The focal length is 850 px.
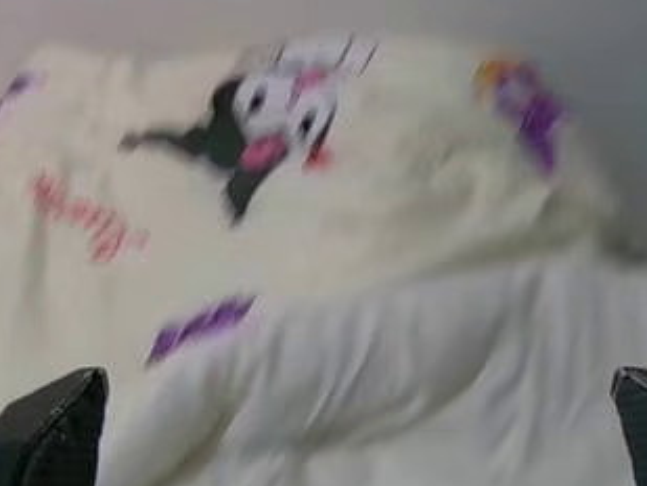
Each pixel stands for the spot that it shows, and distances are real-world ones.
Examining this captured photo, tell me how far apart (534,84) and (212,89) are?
1.015 feet

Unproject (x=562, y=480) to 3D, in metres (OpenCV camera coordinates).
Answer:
(0.121, 0.122, 0.438)

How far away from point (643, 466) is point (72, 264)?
2.118ft

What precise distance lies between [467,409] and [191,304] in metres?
0.243

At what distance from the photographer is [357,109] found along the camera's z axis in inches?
29.81

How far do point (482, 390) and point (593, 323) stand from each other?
0.334ft

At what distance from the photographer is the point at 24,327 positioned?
0.651 m

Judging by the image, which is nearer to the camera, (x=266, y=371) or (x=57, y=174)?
(x=266, y=371)

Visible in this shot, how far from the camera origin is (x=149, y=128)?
83.0cm

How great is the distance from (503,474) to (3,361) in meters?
0.384

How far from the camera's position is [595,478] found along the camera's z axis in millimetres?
445

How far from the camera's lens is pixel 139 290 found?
66.1 centimetres

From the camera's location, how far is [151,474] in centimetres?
42.7

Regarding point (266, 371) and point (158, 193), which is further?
point (158, 193)

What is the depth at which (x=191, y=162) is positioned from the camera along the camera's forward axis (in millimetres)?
768

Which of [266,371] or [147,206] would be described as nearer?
[266,371]

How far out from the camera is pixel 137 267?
683 mm

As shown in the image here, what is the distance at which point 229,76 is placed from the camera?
85.8cm

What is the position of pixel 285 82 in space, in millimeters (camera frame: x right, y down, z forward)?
(-37, -149, 813)

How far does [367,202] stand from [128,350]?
209 millimetres

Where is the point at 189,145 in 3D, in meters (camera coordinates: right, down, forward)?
(-0.126, -0.090, 0.797)
